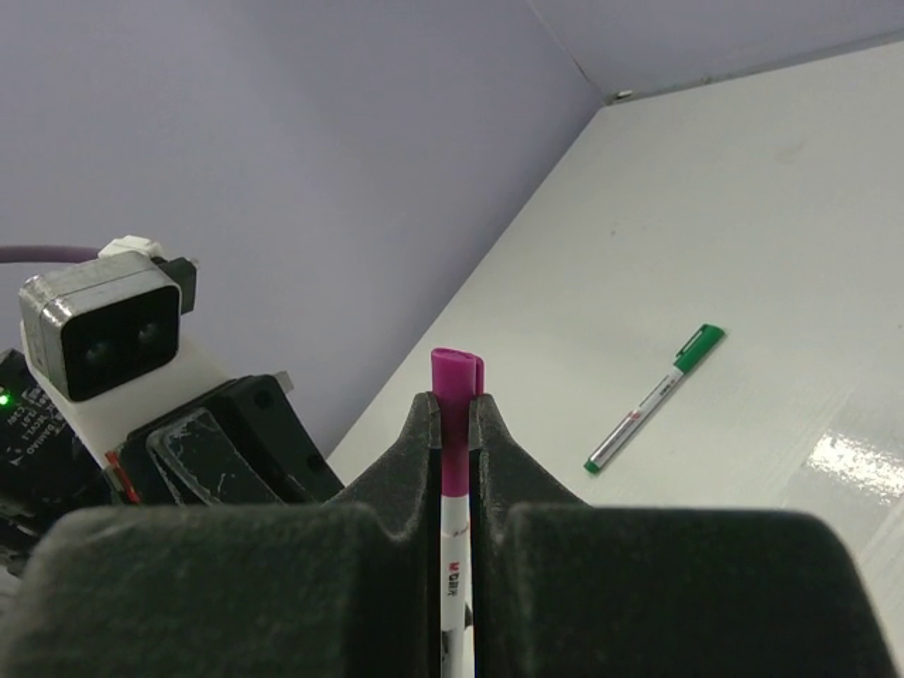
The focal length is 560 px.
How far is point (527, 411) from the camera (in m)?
0.511
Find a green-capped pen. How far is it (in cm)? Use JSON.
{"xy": [708, 335], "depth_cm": 40.0}
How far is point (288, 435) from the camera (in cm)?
21.7
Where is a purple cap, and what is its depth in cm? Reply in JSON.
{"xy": [456, 370], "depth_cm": 13.9}
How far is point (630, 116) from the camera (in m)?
0.718
